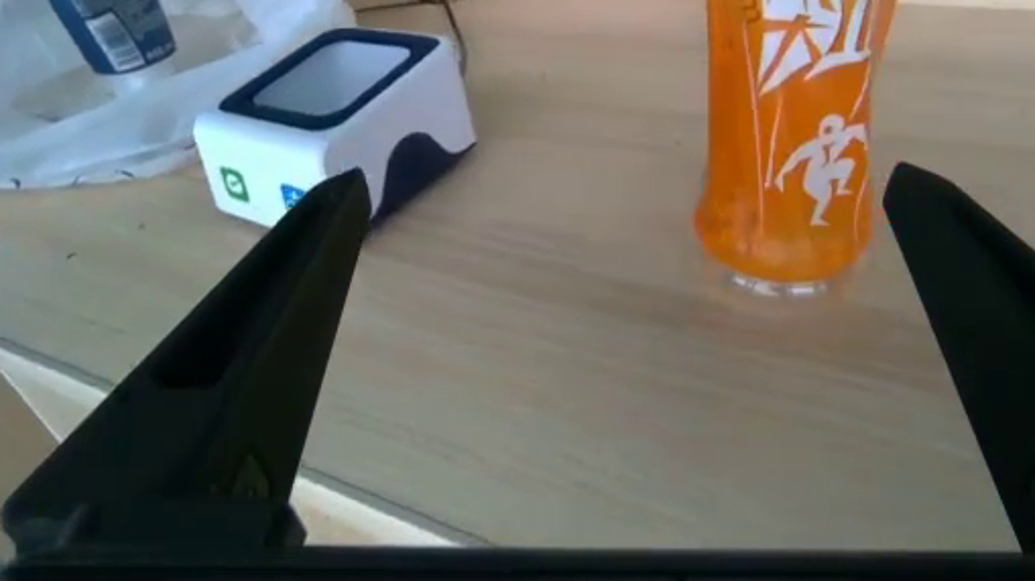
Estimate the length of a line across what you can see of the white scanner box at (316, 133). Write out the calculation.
Real size ≈ 13.5 cm
Edge pixels: (200, 156), (467, 104)
Size in the image = √((467 - 200)² + (156 - 104)²) = 272 px
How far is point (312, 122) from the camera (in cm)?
30.4
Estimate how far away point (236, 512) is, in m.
0.061
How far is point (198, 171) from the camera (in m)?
0.401
